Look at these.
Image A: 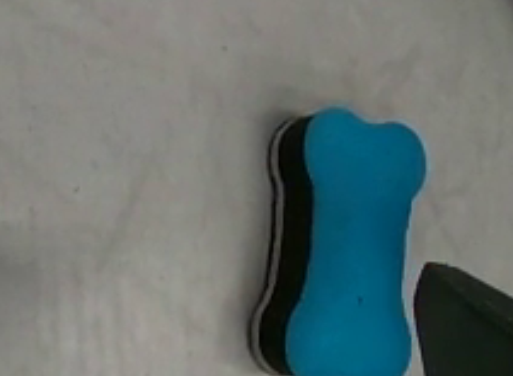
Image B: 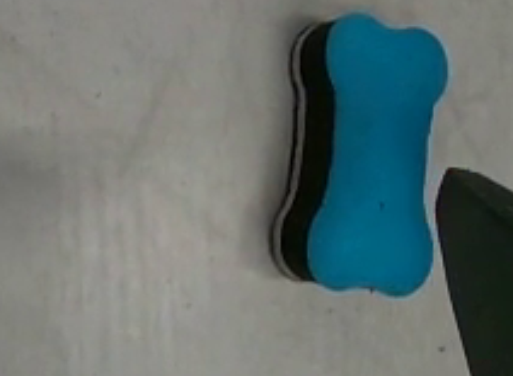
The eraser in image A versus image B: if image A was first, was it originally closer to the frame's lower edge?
yes
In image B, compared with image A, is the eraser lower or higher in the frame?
higher
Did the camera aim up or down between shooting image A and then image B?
down
